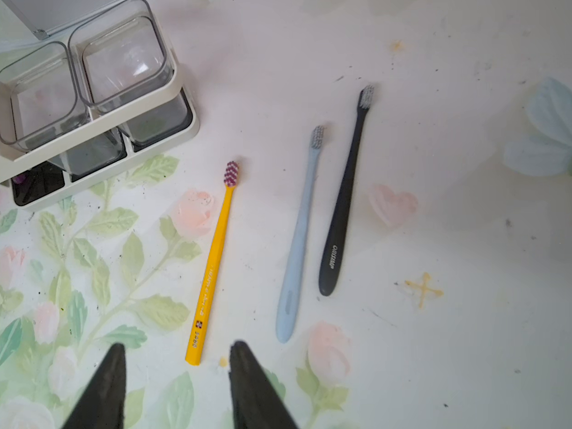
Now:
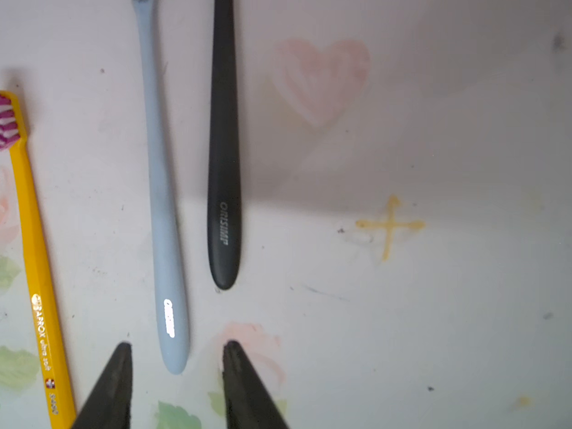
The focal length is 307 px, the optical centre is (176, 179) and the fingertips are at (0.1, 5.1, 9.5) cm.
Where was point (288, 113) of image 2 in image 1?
[374, 216]
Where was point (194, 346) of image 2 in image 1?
[295, 330]
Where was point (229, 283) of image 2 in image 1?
[327, 294]
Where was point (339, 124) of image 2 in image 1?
[400, 228]
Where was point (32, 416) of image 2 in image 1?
[163, 353]
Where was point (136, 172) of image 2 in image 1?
[288, 219]
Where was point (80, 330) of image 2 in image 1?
[224, 300]
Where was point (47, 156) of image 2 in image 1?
[240, 198]
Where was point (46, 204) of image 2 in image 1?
[231, 222]
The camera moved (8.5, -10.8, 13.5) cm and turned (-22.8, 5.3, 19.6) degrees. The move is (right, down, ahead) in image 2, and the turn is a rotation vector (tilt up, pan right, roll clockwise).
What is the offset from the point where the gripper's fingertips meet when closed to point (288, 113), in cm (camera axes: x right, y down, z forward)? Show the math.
Same point in image 1: (374, 216)
Lens distortion: small, but non-square pixels can throw off triangulation
Estimated depth ≈ 13.2 cm
Right of the camera ≈ 4.8 cm
Down from the camera ≈ -2.6 cm
From the fingertips = (right, down, depth) - fingertips = (4.8, -2.6, 13.2) - (0.1, 5.1, 9.5) = (4.7, -7.7, 3.7) cm
Is that point where the fingertips would close? no
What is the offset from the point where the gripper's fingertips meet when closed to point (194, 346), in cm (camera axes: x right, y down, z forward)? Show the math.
Same point in image 1: (295, 330)
Lens distortion: small
Corrected for the turn = (295, 330) rotated by (22.8, -5.3, -19.6) degrees = (275, 159)
Parallax in y = 159 - 346 = -187 px
Pixels from centre = 159 - 179 = -20 px
Depth = (focal length · move down - pixels from centre · move ahead) / parallax = (307 · (-10.8) - (-20) · 13.5) / (-187) = (-3315.6 - (-270)) / (-187) = -3045.6 / (-187) = 16.3 cm
Right of the camera ≈ 0.9 cm
Down from the camera ≈ 8.3 cm
From the fingertips = (right, down, depth) - fingertips = (0.9, 8.3, 16.3) - (0.1, 5.1, 9.5) = (0.8, 3.2, 6.8) cm
Is that point where the fingertips would close? no
